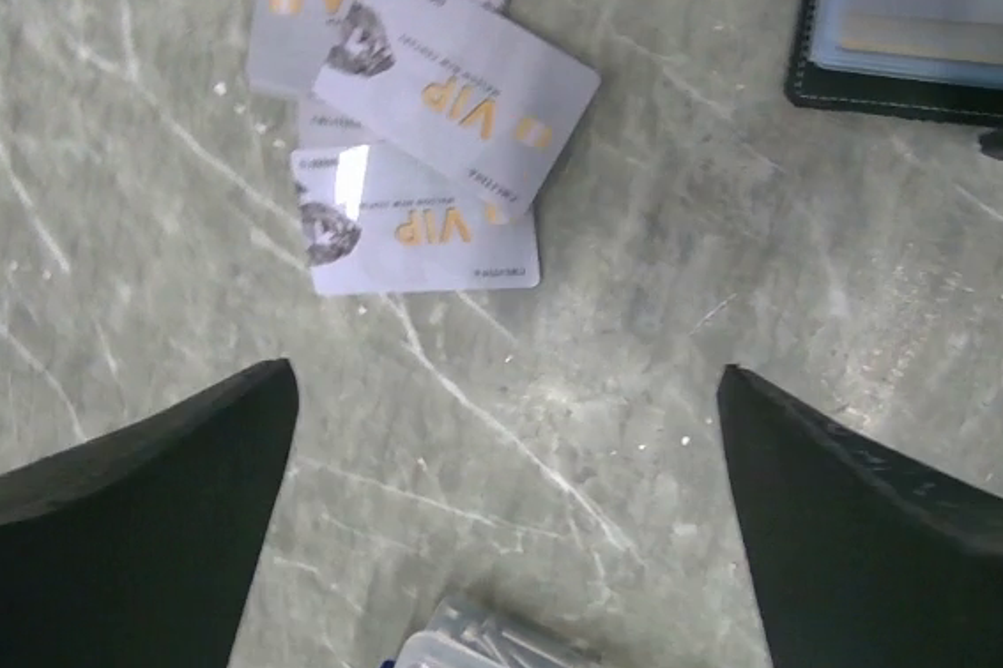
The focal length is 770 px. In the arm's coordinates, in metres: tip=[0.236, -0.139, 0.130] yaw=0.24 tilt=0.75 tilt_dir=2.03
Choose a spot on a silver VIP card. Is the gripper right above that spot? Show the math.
Silver VIP card: at (404, 239)
Where the gripper would land: (590, 290)
Error right in the picture: about -0.066 m
Error up in the picture: about 0.015 m
Picture right, in the arm's axes = (cos(yaw), sin(yaw)) = (cos(0.24), sin(0.24)) = (0.971, 0.238)
Picture up, in the arm's axes = (-sin(yaw), cos(yaw)) = (-0.238, 0.971)
Move = error right * picture right + error up * picture up = -0.066 * (0.971, 0.238) + 0.015 * (-0.238, 0.971) = (-0.068, -0.001) m
New position = tip + move = (0.236, -0.139) + (-0.068, -0.001) = (0.168, -0.140) m
Length of the move = sqrt((-0.068)^2 + (-0.001)^2) = 0.068 m
Lined up (within 0.02 m)? 0.068 >= 0.02, so no
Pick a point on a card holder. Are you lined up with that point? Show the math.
Card holder: at (821, 89)
Where the gripper would land: (590, 290)
Error right in the picture: about 0.072 m
Error up in the picture: about 0.066 m
Picture right, in the arm's axes = (cos(yaw), sin(yaw)) = (cos(0.24), sin(0.24)) = (0.971, 0.238)
Picture up, in the arm's axes = (-sin(yaw), cos(yaw)) = (-0.238, 0.971)
Move = error right * picture right + error up * picture up = 0.072 * (0.971, 0.238) + 0.066 * (-0.238, 0.971) = (0.054, 0.081) m
New position = tip + move = (0.236, -0.139) + (0.054, 0.081) = (0.290, -0.058) m
Length of the move = sqrt(0.054^2 + 0.081^2) = 0.097 m
Lined up (within 0.02 m)? 0.097 >= 0.02, so no
